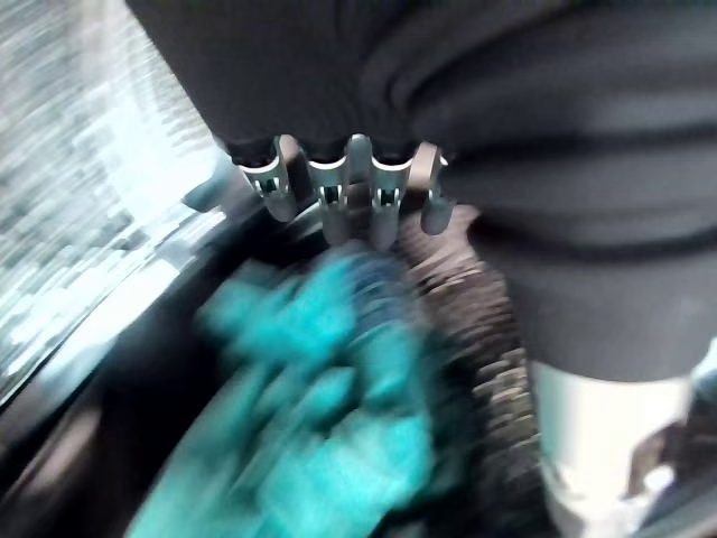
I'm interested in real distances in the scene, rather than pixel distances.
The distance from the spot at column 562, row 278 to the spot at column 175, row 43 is 8.3 centimetres.
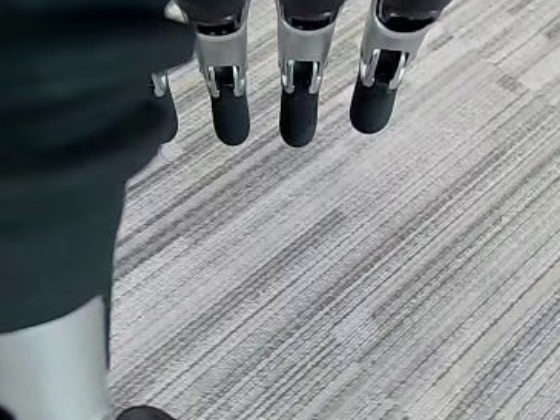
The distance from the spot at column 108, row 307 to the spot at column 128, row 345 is 46.4 centimetres.
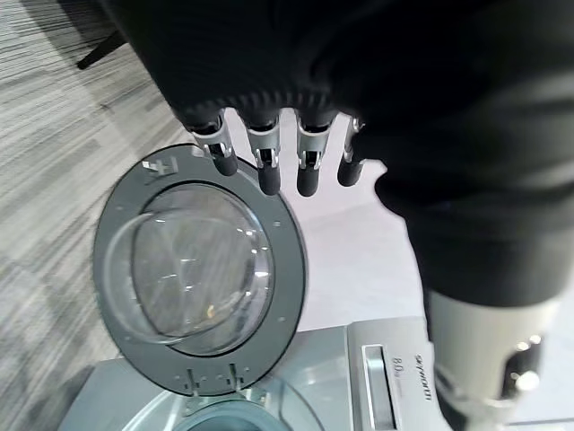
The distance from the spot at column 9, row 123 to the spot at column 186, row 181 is 48.6 centimetres.
